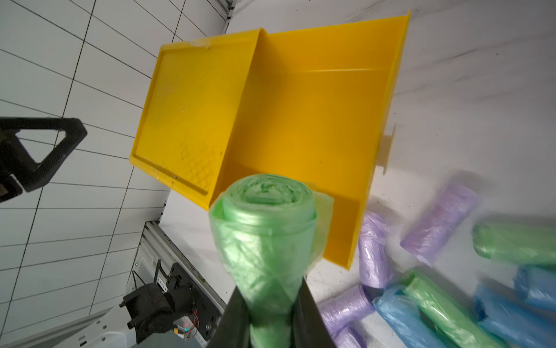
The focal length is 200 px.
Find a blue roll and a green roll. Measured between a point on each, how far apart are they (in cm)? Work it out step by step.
Blue roll: at (502, 318), depth ≈ 21.5 cm
Green roll: at (452, 319), depth ≈ 23.5 cm
Gap across the image ≈ 4.0 cm
Depth gap = 23.5 - 21.5 = 2.0 cm
Straight-line distance = √(gap across the image² + depth gap²) = √(4.0² + 2.0²) = 4.5 cm
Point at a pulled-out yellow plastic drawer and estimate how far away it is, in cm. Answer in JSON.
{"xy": [250, 82], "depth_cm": 21.7}
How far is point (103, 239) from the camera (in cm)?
57.1
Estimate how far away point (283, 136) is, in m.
0.249
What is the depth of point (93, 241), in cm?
55.1
